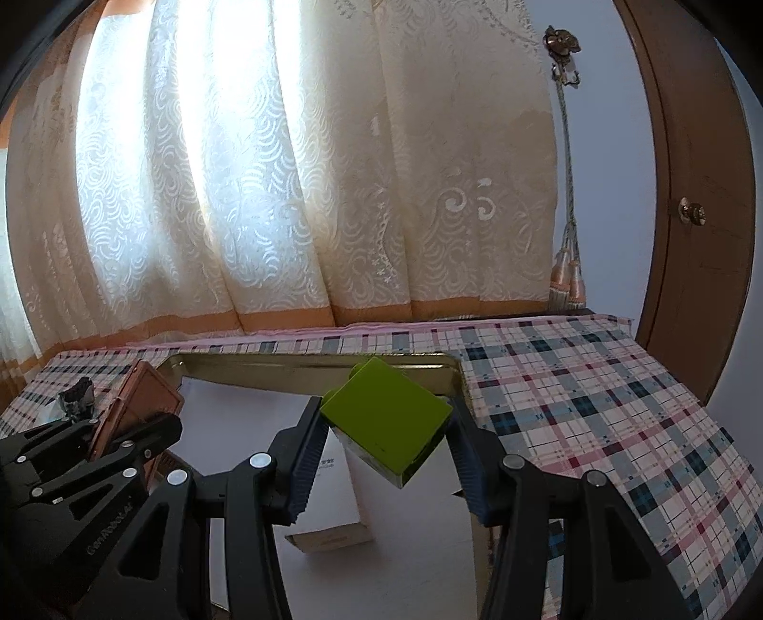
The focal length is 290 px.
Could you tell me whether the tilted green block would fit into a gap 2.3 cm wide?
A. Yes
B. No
B
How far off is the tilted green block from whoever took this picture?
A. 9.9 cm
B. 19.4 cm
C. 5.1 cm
A
